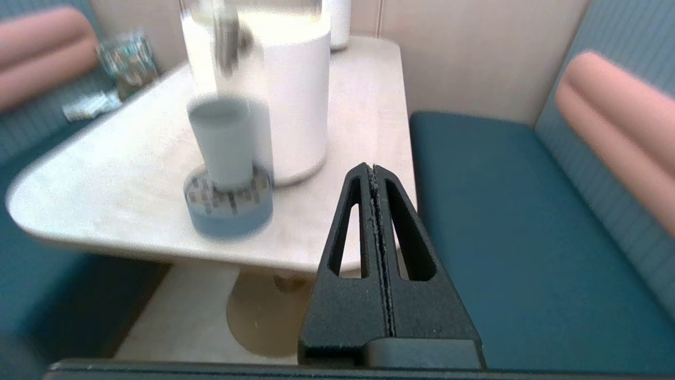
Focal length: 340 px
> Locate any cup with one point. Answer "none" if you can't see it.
(224, 139)
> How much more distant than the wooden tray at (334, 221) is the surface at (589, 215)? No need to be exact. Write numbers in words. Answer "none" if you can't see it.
none
